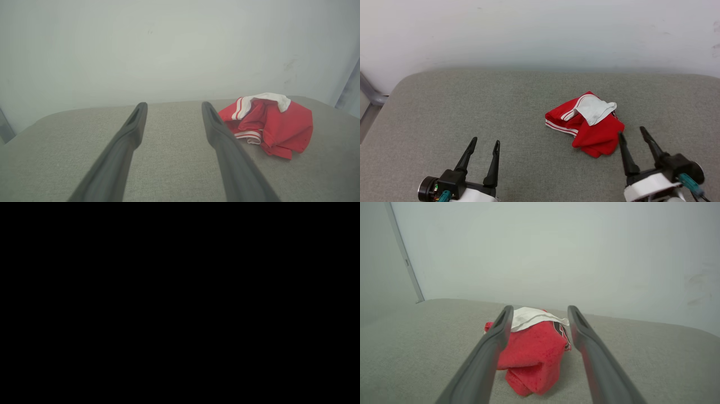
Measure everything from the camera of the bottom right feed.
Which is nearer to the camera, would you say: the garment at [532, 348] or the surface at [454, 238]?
the garment at [532, 348]

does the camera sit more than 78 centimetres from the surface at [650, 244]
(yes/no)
no

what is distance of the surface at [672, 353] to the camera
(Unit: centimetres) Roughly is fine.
28 centimetres

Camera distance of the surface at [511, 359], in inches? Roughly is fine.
8 inches

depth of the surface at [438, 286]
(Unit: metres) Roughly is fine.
0.84 metres

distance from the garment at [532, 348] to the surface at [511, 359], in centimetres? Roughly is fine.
4 centimetres

